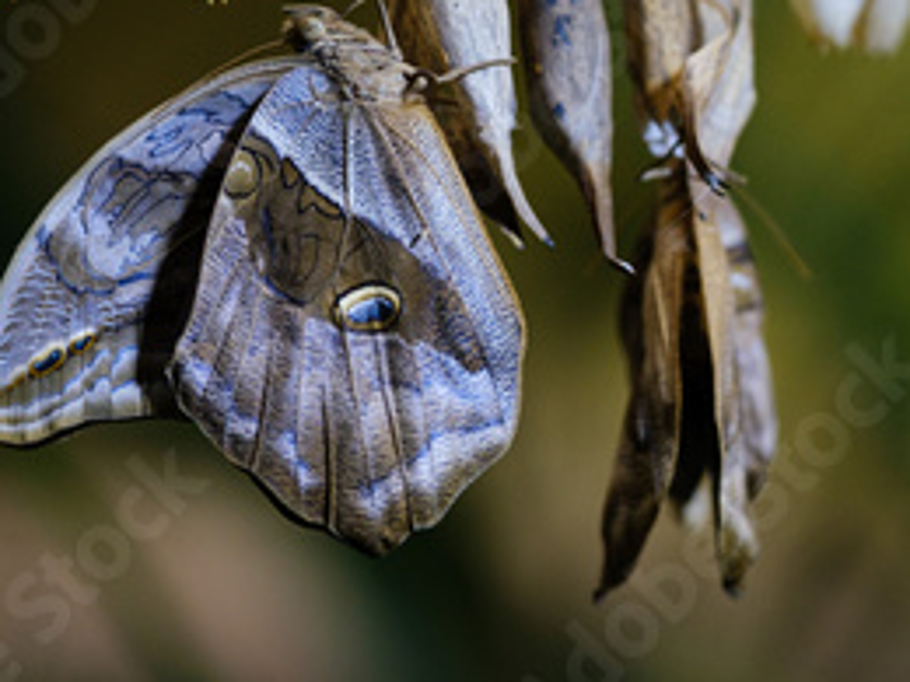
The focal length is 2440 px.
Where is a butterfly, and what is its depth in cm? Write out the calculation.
Position in the image: (274, 288)
Edges: (29, 239), (519, 344)
Size in pixels = sqrt((519 - 29)^2 + (344 - 239)^2) = 501 px
True size ≈ 5.5 cm
Distance from the camera = focal length * true size / size in pixels = 2440 * 5.5 / 501 = 26.8 cm
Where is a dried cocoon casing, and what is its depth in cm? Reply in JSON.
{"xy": [561, 15], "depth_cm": 27.6}
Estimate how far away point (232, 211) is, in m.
0.263
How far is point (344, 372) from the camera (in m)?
0.265
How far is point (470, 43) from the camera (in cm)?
27.0
